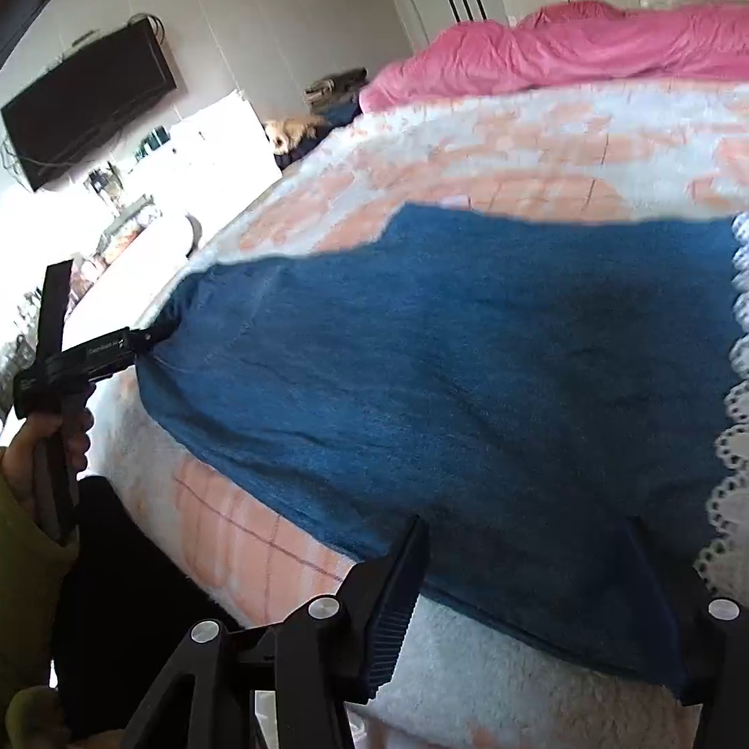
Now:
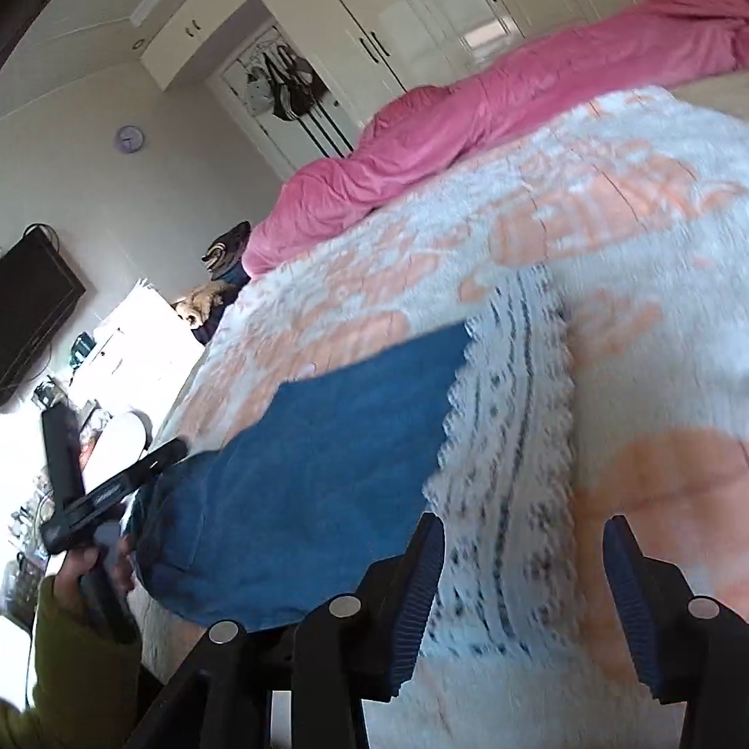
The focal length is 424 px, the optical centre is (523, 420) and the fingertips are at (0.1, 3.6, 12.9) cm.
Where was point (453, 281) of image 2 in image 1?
[679, 177]
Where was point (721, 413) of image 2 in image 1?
out of view
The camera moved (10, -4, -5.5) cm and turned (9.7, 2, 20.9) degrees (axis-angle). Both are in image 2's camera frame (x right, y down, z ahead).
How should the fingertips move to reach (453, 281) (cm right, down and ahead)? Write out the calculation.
Match in image 1: (679, 177)
Lens distortion: too large to triangulate
Depth by eye ≈ 33.8 cm
Right of the camera ≈ -5.9 cm
Down from the camera ≈ -11.7 cm
Offset = (right, down, depth) − fingertips = (-5.9, -11.7, 33.8) − (0.1, 3.6, 12.9) = (-6.0, -15.3, 20.9) cm
Between the fingers? no
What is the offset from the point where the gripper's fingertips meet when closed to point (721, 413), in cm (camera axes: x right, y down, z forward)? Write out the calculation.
Match in image 1: out of view, so can't triangulate
Depth by eye ≈ 14.3 cm
Right of the camera ≈ 7.2 cm
Down from the camera ≈ -0.3 cm
Offset = (right, down, depth) − fingertips = (7.2, -0.3, 14.3) − (0.1, 3.6, 12.9) = (7.1, -3.9, 1.4) cm
Between the fingers? no
